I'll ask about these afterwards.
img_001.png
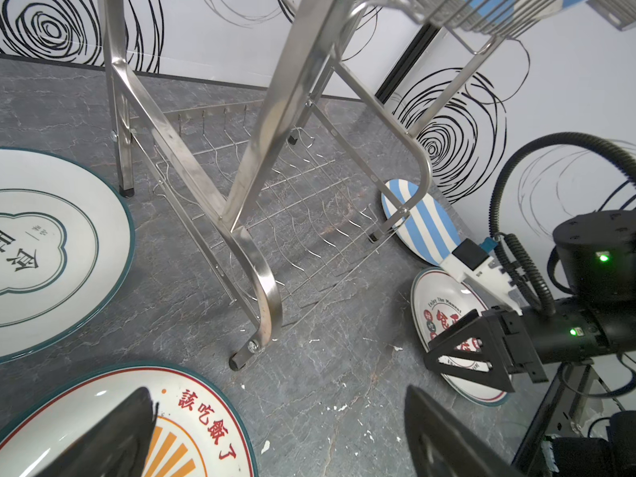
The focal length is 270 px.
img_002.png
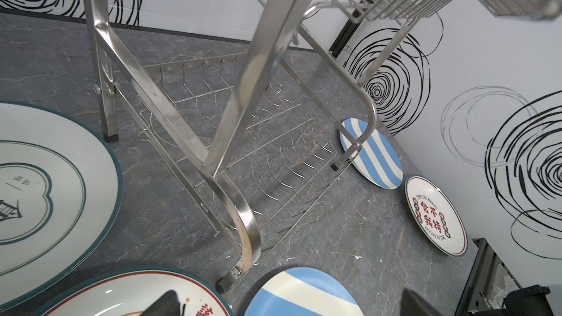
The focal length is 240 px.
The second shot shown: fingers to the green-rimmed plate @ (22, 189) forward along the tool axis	5.5 inches.
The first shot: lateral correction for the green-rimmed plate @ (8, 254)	Left by 9.6 inches.
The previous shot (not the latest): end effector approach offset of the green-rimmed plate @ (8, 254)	6.1 inches.
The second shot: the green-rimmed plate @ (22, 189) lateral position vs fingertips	Left by 10.4 inches.
